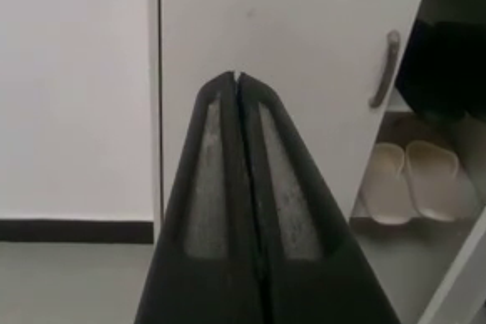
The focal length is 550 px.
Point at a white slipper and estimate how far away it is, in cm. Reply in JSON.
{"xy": [440, 186], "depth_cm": 89.8}
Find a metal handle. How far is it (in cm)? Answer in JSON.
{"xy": [391, 35], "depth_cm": 55.9}
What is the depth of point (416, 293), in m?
1.024
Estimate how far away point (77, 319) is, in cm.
110.3
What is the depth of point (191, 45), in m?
0.556
